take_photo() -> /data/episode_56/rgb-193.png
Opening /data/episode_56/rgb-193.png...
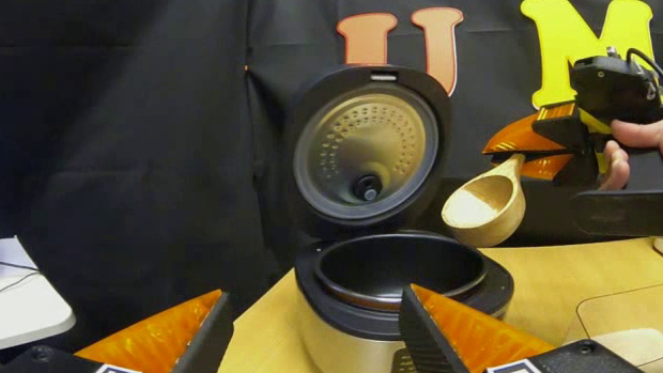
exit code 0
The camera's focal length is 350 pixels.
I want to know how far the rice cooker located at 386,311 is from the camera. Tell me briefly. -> Somewhere near 0.286 meters.
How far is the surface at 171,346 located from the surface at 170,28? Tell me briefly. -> I'd say 0.882 meters.
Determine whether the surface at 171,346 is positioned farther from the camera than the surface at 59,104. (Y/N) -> N
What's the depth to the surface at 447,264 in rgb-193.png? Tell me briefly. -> 0.414 meters.
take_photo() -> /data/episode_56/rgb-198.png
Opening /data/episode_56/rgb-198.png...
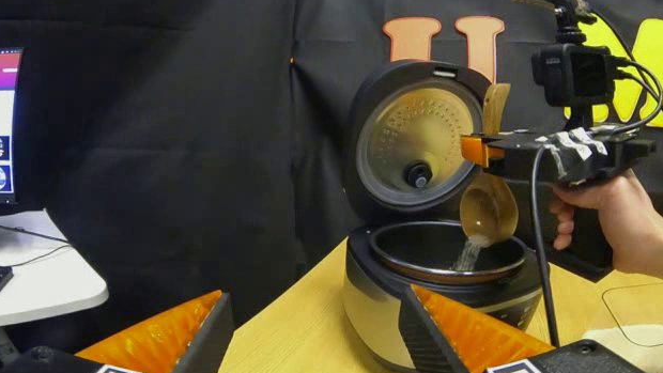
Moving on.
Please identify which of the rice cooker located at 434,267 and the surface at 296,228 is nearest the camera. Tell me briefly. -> The rice cooker located at 434,267.
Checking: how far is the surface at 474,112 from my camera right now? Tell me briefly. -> Estimated at 0.407 meters.
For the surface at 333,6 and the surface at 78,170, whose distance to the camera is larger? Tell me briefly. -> The surface at 333,6, by depth.
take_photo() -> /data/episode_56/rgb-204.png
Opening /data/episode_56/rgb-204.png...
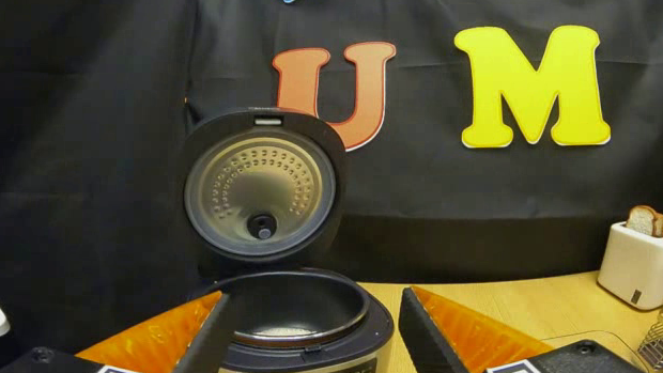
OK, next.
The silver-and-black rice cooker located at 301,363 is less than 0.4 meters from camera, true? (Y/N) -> Y
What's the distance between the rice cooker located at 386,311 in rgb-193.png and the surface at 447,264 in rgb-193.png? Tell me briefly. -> Somewhere around 0.163 meters.
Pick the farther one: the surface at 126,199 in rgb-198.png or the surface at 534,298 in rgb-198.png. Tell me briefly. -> The surface at 126,199 in rgb-198.png, by depth.
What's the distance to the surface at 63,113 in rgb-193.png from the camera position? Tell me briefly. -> Around 0.595 meters.
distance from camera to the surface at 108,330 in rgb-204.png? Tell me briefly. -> Maybe 0.728 meters.
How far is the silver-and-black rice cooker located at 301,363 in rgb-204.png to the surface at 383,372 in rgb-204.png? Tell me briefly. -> Around 0.107 meters, point to point.
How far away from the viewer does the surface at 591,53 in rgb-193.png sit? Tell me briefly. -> About 0.492 meters from the camera.
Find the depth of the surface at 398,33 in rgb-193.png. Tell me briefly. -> I'd say 0.721 meters.
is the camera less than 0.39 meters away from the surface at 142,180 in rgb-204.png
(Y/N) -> N
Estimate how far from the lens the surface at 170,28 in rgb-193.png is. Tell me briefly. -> It's roughly 0.710 meters from the lens.
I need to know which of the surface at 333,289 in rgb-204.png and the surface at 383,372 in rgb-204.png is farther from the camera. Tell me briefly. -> It would be the surface at 333,289 in rgb-204.png.
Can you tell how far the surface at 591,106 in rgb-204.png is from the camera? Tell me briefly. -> The surface at 591,106 in rgb-204.png sits about 0.514 meters away.
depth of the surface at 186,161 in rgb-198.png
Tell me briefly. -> Its depth is about 0.799 meters.
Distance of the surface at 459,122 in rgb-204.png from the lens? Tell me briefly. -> The surface at 459,122 in rgb-204.png sits about 0.647 meters away.
